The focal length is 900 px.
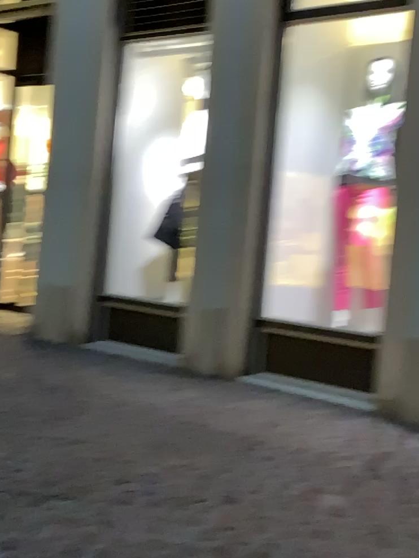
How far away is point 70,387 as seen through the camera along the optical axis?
16.4 ft

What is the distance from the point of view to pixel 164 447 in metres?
3.91

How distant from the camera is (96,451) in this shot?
3820mm

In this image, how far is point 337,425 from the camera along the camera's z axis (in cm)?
438

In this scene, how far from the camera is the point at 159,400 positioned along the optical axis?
4.78m

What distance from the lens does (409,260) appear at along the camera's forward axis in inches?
180

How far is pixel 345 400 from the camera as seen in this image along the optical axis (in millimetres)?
4948

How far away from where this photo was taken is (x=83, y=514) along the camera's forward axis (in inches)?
124

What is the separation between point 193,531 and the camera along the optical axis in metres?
3.04
